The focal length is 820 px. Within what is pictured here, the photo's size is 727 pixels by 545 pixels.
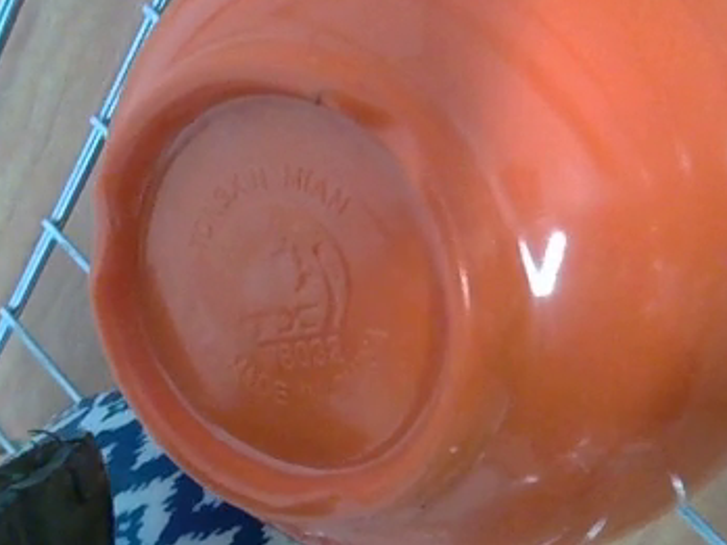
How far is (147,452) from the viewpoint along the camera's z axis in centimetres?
16.6

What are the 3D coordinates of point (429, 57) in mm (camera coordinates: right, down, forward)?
(7, -23, 86)

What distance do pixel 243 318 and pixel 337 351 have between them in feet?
0.046

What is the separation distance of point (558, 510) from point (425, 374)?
1.15 inches

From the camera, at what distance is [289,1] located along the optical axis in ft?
0.310

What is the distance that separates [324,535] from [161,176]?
0.050m

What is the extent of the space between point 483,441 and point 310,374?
0.021 m

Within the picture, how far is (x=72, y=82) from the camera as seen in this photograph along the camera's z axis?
222 millimetres

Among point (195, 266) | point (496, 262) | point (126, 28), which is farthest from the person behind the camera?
point (126, 28)

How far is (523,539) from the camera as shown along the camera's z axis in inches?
4.20

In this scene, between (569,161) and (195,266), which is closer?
(569,161)

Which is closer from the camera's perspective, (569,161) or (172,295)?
(569,161)

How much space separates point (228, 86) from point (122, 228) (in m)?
0.026

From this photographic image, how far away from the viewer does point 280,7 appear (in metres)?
0.094

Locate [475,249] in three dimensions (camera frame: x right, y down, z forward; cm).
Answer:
(1.2, -0.2, 8.4)

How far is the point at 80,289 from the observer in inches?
9.35

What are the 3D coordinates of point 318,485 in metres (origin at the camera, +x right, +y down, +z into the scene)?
(-0.005, 0.025, 0.101)

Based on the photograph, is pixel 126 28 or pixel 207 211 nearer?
pixel 207 211

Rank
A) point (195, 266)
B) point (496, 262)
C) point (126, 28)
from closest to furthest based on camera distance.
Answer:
point (496, 262) < point (195, 266) < point (126, 28)

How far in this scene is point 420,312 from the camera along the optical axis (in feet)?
0.286

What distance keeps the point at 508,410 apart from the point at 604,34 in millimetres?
43

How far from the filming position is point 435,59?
0.280 ft

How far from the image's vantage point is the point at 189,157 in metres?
0.101
